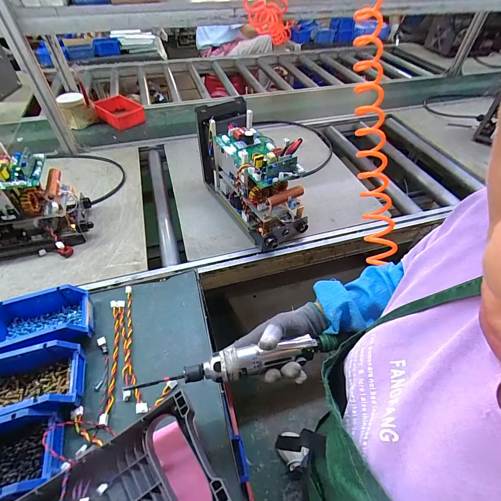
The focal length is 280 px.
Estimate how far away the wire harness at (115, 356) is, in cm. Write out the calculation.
Endpoints: (117, 303), (103, 426)
Physical size: about 23.2 cm
Size in pixels = sqrt((117 - 103)^2 + (426 - 303)^2) = 124 px
Distance from the camera = focal length * physical size / size in pixels = 280 * 23.2 / 124 = 52.4 cm
